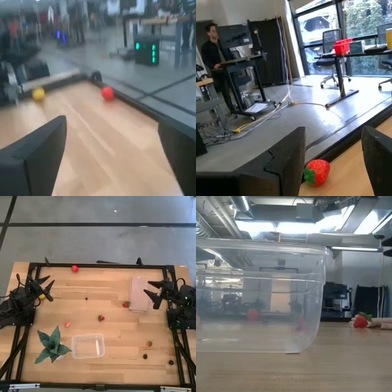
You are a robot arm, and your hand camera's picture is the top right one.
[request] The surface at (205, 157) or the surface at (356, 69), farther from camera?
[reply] surface at (356, 69)
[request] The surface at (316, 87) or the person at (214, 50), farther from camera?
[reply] surface at (316, 87)
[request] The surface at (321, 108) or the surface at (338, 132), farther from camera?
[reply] surface at (321, 108)
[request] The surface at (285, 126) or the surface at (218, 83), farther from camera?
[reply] surface at (218, 83)
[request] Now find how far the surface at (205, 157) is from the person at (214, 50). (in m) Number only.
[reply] 1.60
